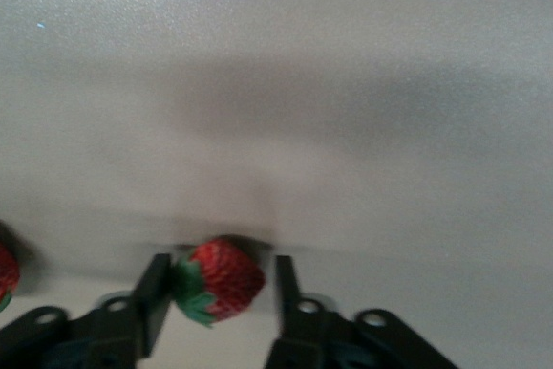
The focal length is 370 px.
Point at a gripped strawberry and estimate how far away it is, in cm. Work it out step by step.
Pixel: (221, 278)
Edge pixels: (180, 307), (249, 256)
Apparent size = √((249 - 180)² + (307 - 256)²) = 86 px
Physical size ≈ 3.2 cm
Distance = focal length × physical size / apparent size = 370 × 3.2 / 86 = 13.8 cm
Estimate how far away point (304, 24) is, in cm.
13.8
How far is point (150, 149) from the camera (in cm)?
15.1
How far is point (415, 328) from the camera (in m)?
0.173
